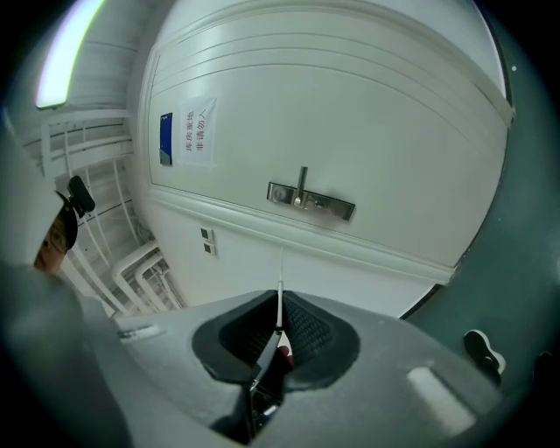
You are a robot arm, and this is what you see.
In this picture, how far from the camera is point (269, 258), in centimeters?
65.3 cm
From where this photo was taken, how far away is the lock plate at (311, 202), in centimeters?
47.1 cm
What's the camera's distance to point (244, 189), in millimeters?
528 mm
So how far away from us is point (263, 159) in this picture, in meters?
0.454 m
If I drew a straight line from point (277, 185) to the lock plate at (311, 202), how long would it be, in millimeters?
136 mm
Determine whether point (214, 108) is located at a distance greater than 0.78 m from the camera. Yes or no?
no
